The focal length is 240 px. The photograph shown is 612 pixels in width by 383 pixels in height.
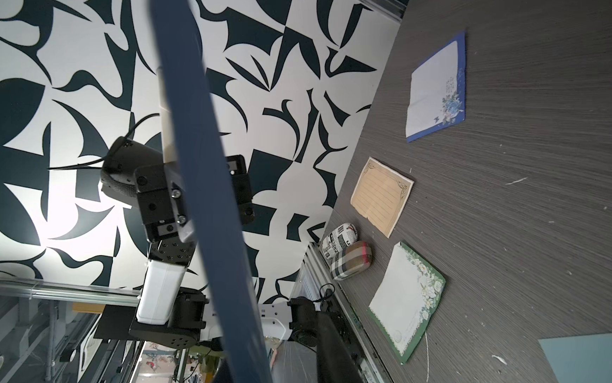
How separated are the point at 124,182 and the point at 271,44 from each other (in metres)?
0.534

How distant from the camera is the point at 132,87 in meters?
0.571

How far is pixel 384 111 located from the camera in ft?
2.043

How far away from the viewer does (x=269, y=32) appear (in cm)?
62.1

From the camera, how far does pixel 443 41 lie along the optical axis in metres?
0.491

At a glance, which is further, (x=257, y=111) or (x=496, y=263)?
(x=257, y=111)

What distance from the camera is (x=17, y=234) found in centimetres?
59.1

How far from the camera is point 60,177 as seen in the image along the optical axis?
1.906 feet

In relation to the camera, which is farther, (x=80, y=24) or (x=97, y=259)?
(x=97, y=259)

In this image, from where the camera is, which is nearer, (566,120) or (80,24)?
(566,120)

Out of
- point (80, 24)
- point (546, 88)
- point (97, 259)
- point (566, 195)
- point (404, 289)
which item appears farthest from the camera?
point (97, 259)

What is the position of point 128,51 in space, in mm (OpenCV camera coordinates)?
(-431, -316, 546)

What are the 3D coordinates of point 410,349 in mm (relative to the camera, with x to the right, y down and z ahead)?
(181, 258, 426)

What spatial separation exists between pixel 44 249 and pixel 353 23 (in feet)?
3.456

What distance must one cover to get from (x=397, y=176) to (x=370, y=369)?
37.8cm

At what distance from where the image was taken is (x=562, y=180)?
293 mm

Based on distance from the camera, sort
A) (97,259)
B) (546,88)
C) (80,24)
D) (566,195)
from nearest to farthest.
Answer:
1. (566,195)
2. (546,88)
3. (80,24)
4. (97,259)

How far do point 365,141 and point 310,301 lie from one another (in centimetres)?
42.9

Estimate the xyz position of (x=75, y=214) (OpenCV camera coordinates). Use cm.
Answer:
(-64.3, 5.8, 61.8)

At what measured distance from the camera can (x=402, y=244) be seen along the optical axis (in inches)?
19.07

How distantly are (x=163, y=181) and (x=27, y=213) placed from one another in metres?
0.727

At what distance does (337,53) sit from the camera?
0.686 m

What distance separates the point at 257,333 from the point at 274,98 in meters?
0.685
